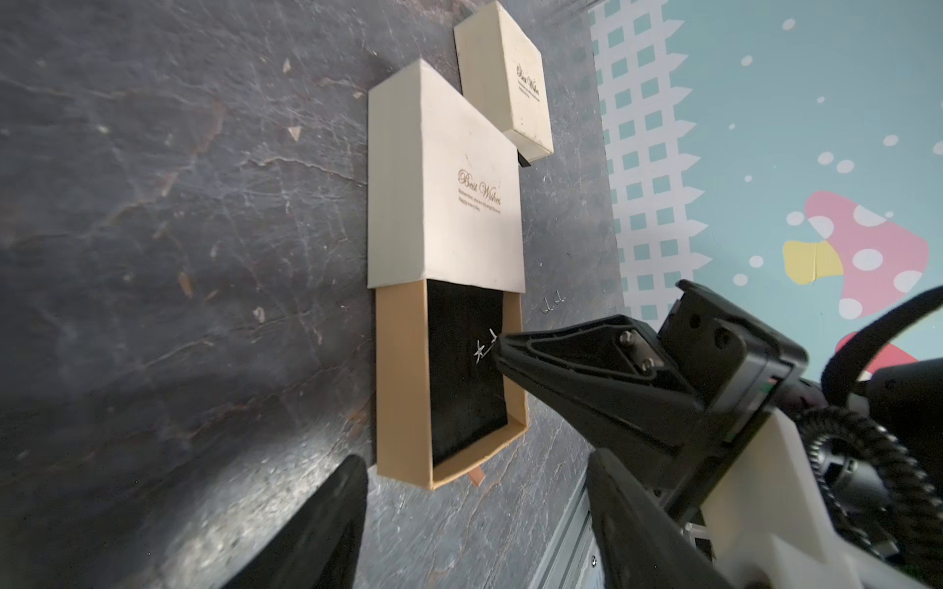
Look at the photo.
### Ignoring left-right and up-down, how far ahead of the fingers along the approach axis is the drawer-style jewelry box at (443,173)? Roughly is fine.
4 inches

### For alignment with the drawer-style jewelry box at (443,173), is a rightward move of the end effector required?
No

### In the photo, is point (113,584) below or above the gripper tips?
Below

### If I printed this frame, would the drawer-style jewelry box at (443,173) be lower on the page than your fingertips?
No

